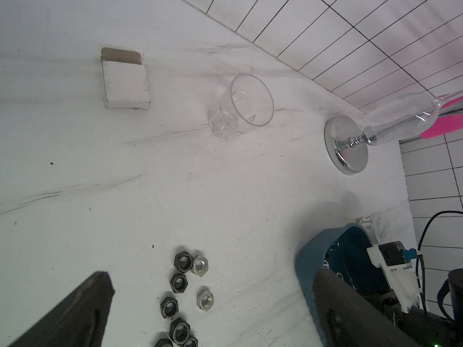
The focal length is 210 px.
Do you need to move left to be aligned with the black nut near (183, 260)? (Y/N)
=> Y
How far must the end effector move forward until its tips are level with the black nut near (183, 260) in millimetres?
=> 150
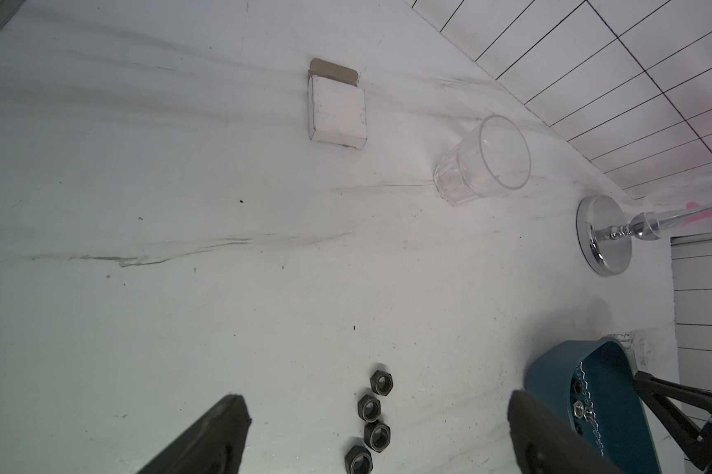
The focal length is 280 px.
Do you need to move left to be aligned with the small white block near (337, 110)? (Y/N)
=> Y
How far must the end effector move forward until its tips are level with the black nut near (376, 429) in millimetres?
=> 106
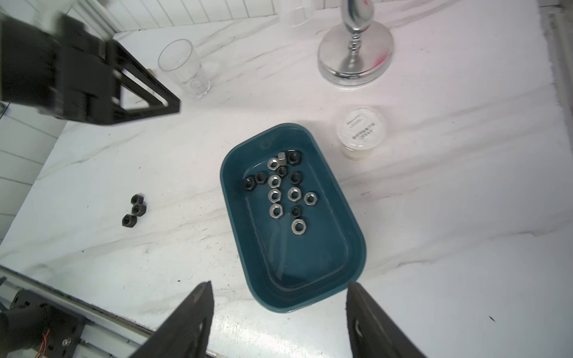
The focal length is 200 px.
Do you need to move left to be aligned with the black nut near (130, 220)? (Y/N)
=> Y
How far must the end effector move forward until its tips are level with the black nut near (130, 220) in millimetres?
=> 261
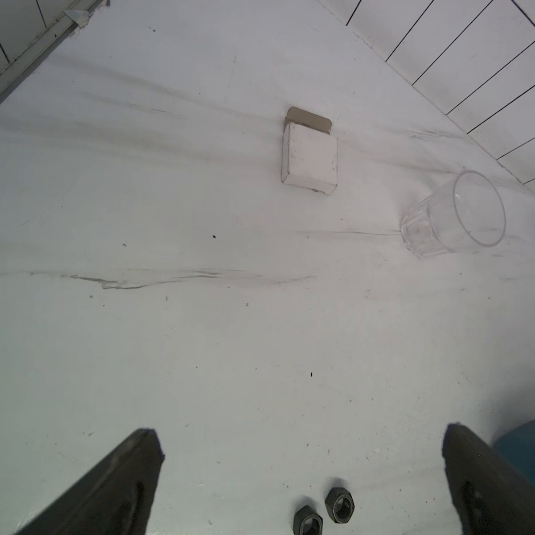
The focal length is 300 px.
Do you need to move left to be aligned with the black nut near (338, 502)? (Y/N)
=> N
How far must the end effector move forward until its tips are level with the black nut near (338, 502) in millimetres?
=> 100
